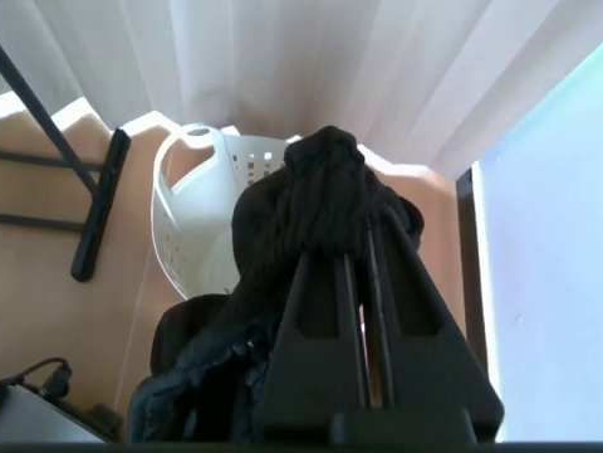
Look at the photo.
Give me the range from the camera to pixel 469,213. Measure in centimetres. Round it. 113 cm.
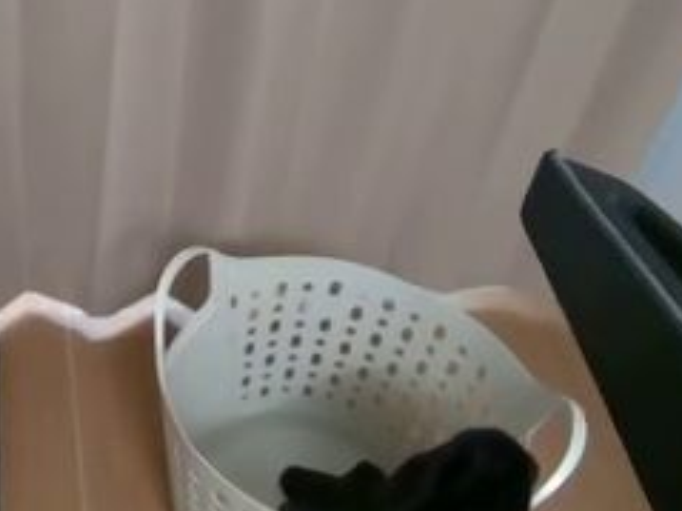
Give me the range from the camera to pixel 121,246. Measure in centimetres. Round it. 136 cm.
